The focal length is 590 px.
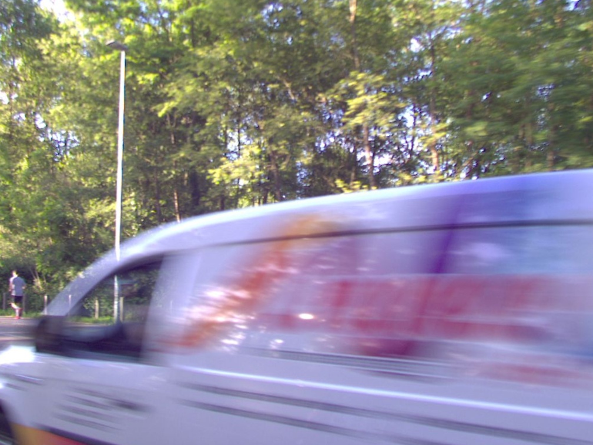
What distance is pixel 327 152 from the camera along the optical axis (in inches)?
1141

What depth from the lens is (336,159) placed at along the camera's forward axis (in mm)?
30679

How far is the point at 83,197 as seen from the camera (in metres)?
22.2

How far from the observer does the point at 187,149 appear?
24.8m
